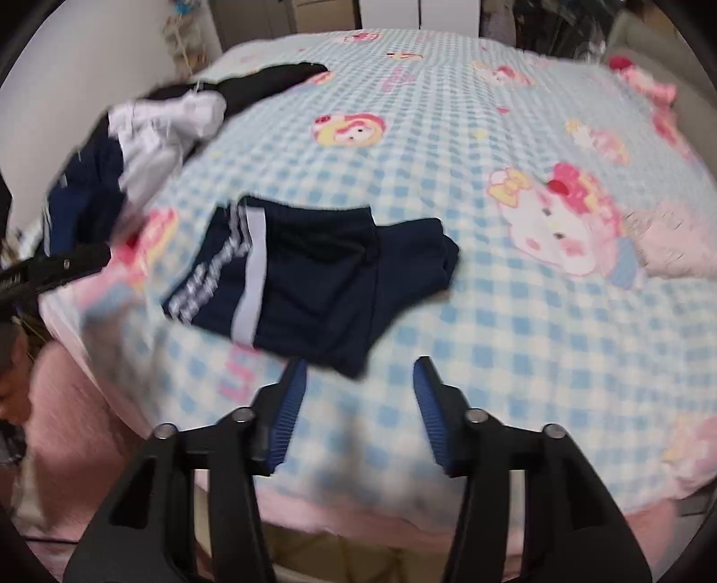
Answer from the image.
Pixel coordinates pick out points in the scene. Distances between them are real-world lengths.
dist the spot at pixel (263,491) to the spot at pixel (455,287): 21.2 centimetres.
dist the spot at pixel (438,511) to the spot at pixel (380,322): 14.2 centimetres.
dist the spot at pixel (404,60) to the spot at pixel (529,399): 88.1 centimetres.
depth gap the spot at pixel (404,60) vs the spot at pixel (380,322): 39.6 centimetres.
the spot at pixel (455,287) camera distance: 20.8 centimetres.
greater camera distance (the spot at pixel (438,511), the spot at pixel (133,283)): The spot at pixel (133,283).
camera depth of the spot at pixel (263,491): 14.8 centimetres.
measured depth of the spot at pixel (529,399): 15.1 centimetres.
